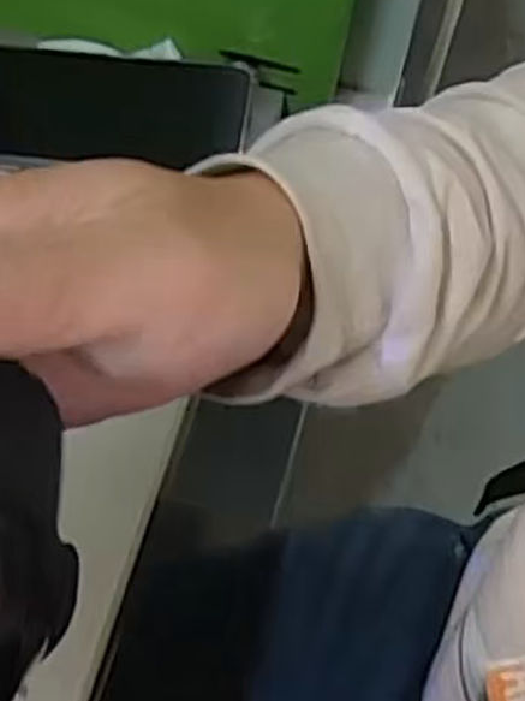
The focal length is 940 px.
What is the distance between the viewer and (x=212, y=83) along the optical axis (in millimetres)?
461

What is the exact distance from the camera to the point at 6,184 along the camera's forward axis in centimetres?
18.6

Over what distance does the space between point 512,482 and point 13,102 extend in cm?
36.1

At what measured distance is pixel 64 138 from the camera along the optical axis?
48.4cm

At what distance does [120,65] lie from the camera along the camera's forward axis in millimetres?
459

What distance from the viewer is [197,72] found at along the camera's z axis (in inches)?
18.02

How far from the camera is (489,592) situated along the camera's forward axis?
1.218ft

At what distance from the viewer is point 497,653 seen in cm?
35.5

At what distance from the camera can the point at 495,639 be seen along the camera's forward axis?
358mm

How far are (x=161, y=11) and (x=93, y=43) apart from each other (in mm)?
42

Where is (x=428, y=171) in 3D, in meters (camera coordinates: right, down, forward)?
(0.046, -0.051, 0.267)

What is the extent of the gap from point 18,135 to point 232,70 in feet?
0.39

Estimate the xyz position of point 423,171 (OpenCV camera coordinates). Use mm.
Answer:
(44, -51, 267)

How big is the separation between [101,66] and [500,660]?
0.32 meters

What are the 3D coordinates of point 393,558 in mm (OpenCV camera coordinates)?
(77, 123, 577)

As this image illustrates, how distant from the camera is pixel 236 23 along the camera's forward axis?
1.497 ft

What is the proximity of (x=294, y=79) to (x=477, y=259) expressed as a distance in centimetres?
22.4
